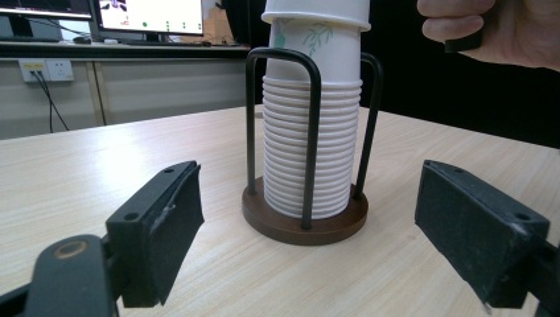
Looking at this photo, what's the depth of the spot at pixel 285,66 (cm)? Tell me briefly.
18.4cm or so.
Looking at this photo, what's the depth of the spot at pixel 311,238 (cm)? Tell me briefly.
20.2cm or so.
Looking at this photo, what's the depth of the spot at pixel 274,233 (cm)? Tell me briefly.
20.9cm or so.
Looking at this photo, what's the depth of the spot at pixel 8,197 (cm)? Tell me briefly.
24.8cm or so.
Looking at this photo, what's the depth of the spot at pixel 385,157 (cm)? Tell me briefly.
37.4cm or so.
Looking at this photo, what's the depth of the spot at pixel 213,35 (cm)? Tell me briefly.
214.9cm or so.
